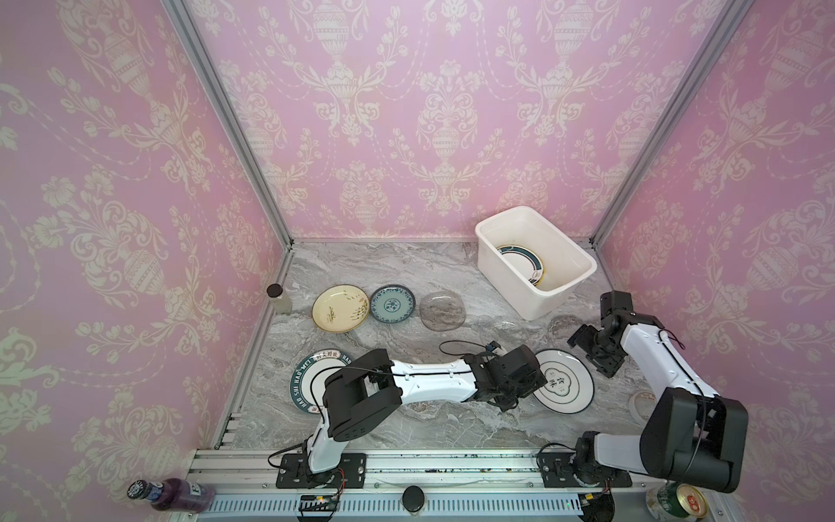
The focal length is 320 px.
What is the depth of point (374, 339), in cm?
97.7
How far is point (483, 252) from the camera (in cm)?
104.6
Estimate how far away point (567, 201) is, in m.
1.129
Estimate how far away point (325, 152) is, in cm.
99.8
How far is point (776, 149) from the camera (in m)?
0.640
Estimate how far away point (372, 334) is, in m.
0.987
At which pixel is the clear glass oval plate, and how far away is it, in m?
(445, 311), 1.045 m
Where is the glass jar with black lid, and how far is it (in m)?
(282, 304), 0.983 m
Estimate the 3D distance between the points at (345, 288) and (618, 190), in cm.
97.6
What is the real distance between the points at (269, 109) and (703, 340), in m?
1.291
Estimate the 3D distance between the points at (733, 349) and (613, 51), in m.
0.748
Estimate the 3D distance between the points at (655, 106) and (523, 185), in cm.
39.8
